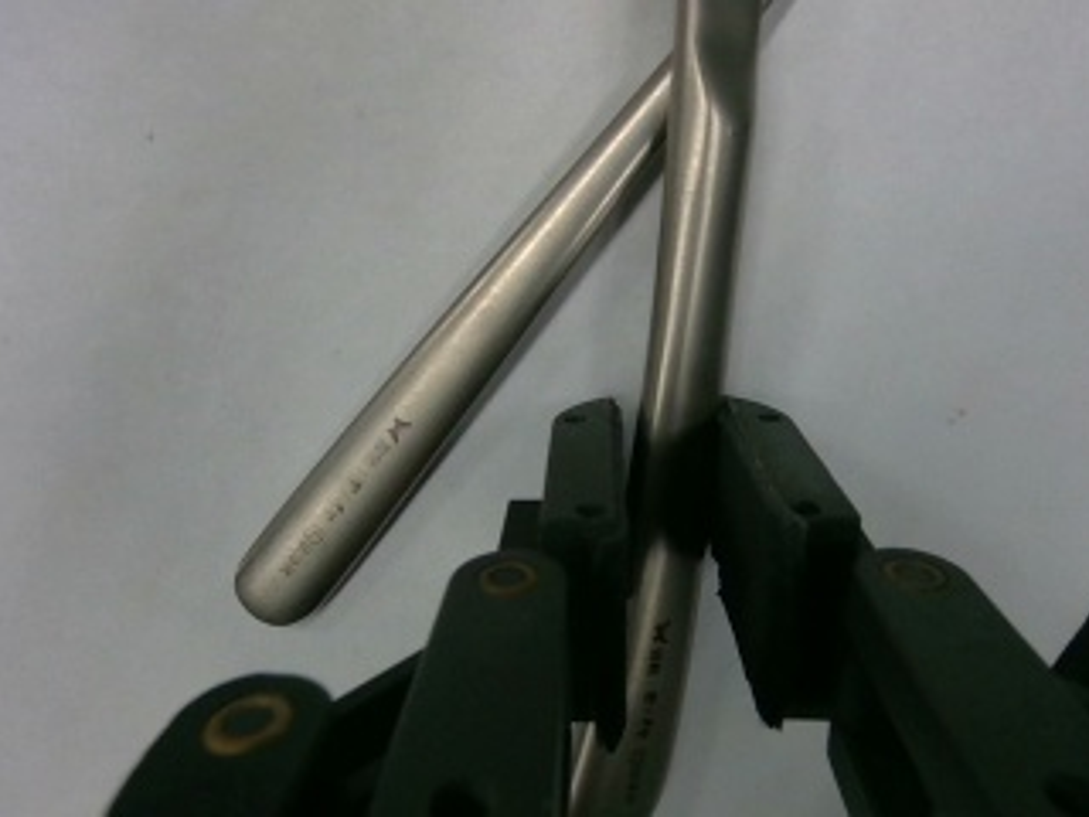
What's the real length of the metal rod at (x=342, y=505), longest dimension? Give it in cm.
Around 9.5 cm long.

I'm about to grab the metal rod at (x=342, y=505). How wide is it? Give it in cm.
1.1 cm, roughly.

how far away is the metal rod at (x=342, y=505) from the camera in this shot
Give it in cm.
The depth is 10.9 cm.

